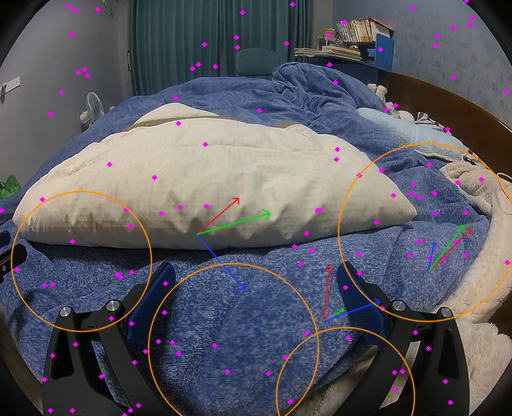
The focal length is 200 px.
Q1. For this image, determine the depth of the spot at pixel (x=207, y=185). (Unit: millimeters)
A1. 157 mm

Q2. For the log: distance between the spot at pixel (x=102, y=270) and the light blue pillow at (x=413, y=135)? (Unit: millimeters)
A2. 833 mm

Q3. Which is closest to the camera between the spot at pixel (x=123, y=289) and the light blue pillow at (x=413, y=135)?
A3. the spot at pixel (x=123, y=289)

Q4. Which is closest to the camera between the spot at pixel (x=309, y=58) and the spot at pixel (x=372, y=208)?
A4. the spot at pixel (x=372, y=208)

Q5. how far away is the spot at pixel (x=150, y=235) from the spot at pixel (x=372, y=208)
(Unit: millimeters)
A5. 196 mm

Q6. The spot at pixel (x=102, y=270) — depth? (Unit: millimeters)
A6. 152 mm

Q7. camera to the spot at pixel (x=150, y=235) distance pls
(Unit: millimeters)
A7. 151 mm

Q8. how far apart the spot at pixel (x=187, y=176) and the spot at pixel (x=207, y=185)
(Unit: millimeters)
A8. 21 mm

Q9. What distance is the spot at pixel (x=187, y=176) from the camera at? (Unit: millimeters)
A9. 160 mm

